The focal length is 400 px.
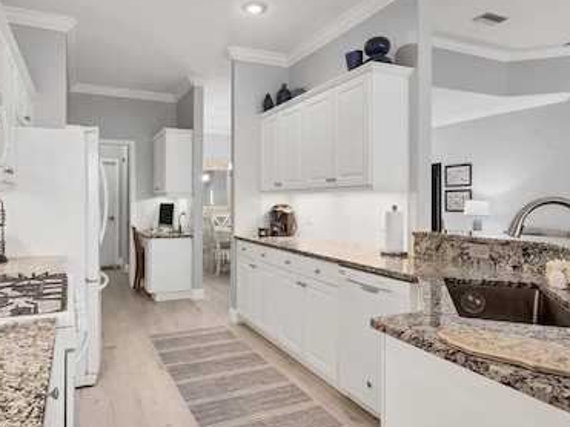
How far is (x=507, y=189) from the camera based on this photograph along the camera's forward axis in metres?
3.05

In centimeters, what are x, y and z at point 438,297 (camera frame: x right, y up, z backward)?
(57, -31, -159)

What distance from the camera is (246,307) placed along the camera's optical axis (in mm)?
3956

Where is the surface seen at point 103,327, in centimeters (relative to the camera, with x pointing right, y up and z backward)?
(-186, -116, -398)

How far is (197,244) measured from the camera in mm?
5107

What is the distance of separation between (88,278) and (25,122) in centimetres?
130

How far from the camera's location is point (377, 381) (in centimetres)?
237

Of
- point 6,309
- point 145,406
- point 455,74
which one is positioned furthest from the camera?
point 455,74

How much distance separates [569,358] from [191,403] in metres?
2.21

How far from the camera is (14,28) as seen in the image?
10.6 feet

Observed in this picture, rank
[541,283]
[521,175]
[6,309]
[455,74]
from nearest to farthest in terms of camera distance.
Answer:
[6,309], [541,283], [521,175], [455,74]

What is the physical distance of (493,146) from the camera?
3.31m

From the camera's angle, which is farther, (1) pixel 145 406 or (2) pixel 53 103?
(2) pixel 53 103

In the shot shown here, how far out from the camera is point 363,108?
2904 mm

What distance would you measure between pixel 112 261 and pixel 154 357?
413 centimetres

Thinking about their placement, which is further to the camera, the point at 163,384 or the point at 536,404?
the point at 163,384

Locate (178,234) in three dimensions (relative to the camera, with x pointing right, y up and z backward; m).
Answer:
(-1.39, -0.26, -5.08)

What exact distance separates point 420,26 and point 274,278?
7.23 feet

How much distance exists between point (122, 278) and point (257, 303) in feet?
11.5

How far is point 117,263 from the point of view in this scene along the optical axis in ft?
22.6

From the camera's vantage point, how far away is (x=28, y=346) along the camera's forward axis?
1.05 m

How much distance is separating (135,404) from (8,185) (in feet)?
5.15
